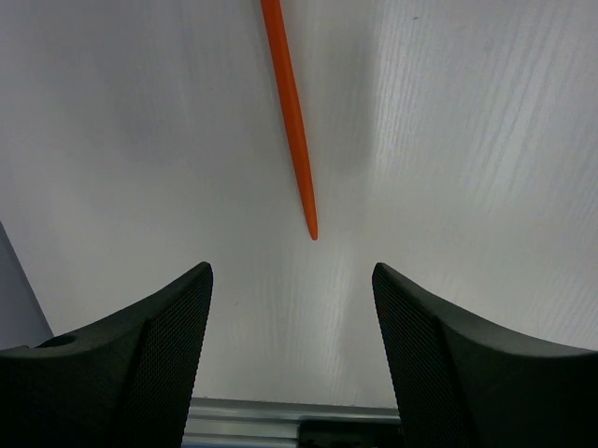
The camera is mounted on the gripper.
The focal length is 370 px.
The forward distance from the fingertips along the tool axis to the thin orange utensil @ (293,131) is 0.062 metres.
